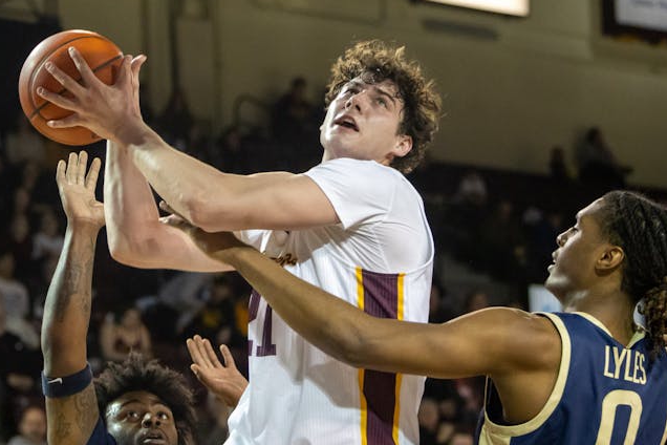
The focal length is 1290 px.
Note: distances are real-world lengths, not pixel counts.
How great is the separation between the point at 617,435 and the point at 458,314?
8818 millimetres

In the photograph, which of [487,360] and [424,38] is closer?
[487,360]

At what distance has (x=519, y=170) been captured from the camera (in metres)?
15.6

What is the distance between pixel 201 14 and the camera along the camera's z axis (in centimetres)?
1396

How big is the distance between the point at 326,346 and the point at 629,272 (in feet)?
2.73

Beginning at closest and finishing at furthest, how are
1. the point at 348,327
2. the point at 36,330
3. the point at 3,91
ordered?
the point at 348,327
the point at 36,330
the point at 3,91

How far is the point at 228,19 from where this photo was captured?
14.2 metres

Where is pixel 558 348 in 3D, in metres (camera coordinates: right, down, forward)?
(0.54, 0.30, 3.09)

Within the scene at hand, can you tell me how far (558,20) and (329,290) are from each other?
44.1 feet

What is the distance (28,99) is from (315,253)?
87 centimetres

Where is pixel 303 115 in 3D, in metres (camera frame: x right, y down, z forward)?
(-0.31, -1.09, 13.22)

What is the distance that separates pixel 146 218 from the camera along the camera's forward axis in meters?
3.57

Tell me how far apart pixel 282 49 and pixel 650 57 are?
5393mm

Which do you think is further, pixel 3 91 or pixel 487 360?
pixel 3 91

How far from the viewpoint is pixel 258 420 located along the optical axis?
3206 millimetres

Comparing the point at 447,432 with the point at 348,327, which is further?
the point at 447,432

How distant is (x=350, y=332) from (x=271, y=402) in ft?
1.18

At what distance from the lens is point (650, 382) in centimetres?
322

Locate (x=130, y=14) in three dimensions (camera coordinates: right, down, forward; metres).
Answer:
(-2.12, -2.18, 13.56)

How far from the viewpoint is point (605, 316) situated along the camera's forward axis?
325cm

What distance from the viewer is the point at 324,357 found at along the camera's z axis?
3177mm

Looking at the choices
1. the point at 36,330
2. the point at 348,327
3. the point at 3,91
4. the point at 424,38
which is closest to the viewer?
the point at 348,327

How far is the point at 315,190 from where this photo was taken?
3118 millimetres
